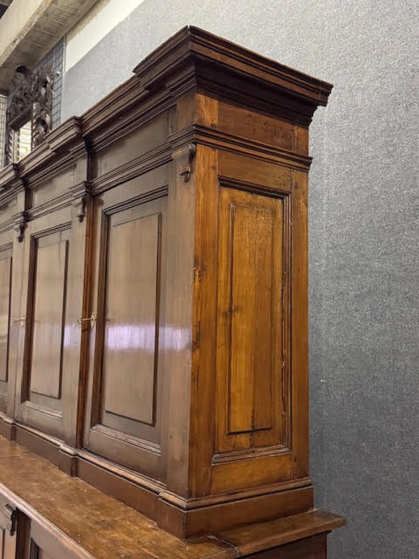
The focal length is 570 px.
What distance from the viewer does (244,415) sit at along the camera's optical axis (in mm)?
1758

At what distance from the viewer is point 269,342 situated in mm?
1844

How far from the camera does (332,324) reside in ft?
8.21

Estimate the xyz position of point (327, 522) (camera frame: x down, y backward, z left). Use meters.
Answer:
(0.75, -1.75, -0.36)

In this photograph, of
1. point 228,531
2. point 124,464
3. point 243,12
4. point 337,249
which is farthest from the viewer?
point 243,12

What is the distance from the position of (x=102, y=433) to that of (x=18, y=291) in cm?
126

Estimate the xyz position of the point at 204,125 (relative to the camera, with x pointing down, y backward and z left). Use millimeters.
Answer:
(-469, -1722, 14)

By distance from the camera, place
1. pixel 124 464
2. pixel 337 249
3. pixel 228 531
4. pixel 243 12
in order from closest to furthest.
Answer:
pixel 228 531
pixel 124 464
pixel 337 249
pixel 243 12

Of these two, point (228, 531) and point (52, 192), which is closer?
point (228, 531)

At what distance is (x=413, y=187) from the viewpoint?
2.22 m

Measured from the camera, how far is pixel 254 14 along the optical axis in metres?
3.06

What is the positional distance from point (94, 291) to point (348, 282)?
108 cm

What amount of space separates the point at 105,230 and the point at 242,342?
0.82 meters

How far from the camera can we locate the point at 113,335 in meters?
2.15

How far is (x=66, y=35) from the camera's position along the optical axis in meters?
5.23

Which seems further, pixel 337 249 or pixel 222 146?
pixel 337 249

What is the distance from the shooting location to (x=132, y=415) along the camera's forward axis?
1.97 m

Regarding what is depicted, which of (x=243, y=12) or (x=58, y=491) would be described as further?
(x=243, y=12)

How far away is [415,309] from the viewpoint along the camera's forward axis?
2.18 metres

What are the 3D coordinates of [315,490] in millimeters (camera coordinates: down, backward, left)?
(940, -2525, -473)

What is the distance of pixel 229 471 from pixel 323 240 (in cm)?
125

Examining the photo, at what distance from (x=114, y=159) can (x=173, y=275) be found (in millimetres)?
702

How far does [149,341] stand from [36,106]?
14.4 ft
